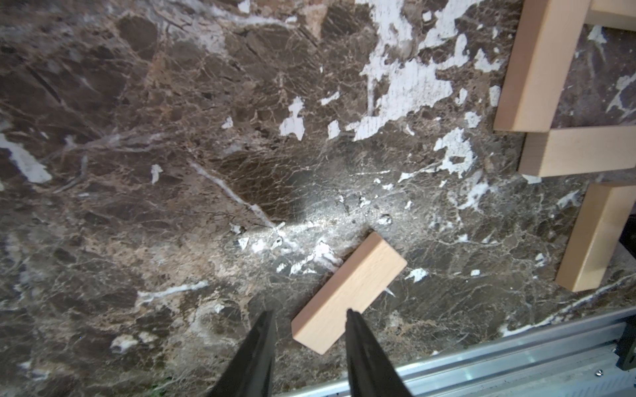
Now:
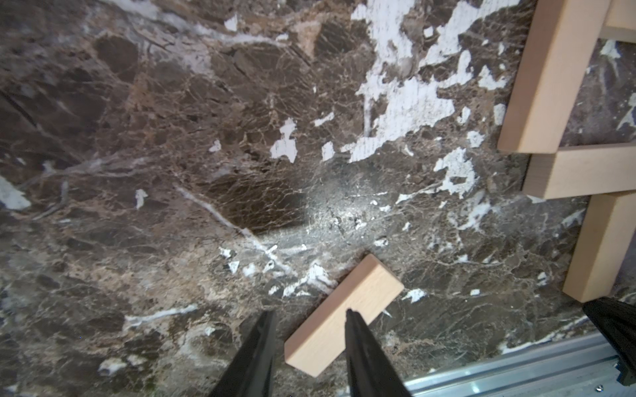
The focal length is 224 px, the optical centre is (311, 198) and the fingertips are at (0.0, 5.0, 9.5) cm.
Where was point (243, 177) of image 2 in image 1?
[254, 153]
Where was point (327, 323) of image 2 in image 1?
[333, 300]
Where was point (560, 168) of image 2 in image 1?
[554, 147]
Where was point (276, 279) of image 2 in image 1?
[284, 256]
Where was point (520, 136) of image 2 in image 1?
[515, 114]
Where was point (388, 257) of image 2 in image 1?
[391, 236]
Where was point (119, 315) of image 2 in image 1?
[132, 291]
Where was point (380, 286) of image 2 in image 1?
[383, 266]
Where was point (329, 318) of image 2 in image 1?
[334, 295]
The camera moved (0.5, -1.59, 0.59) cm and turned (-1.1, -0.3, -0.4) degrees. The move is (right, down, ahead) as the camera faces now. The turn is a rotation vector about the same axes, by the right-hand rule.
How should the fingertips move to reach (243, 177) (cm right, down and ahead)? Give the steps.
Same point in image 1: (254, 153)
Lens distortion: small, but non-square pixels can throw off triangulation
Depth ≈ 12.2 cm
Right of the camera = (x − centre x) × depth ÷ focal length = (243 − 311) × 12.2 ÷ 224 = -3.7 cm
Down from the camera = (y − centre y) × depth ÷ focal length = (177 − 198) × 12.2 ÷ 224 = -1.1 cm
From the fingertips = (right, down, depth) − fingertips = (-3.7, -1.1, 12.2) − (0.0, 5.0, 9.5) = (-3.7, -6.1, 2.7) cm
Would the fingertips close on that exact spot? no
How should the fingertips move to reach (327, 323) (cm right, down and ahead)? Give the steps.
Same point in image 1: (333, 300)
Lens distortion: small
Corrected for the turn = (333, 300) rotated by (1.1, 0.3, 0.4) degrees = (333, 295)
Shift in y = 295 − 323 = -28 px
Pixels from centre = 295 − 198 = 97 px
Depth = (focal length × move down − pixels from centre × move ahead) ÷ shift = (224 × (-1.59) − 97 × 0.59) ÷ (-28) = (-356.16 − 57.23) ÷ (-28) = -413.39 ÷ (-28) = 14.8 cm
Right of the camera ≈ 1.1 cm
Down from the camera ≈ 7.8 cm
From the fingertips = (right, down, depth) − fingertips = (1.1, 7.8, 14.8) − (0.0, 5.0, 9.5) = (1.1, 2.8, 5.3) cm
Would the fingertips close on that exact spot? no
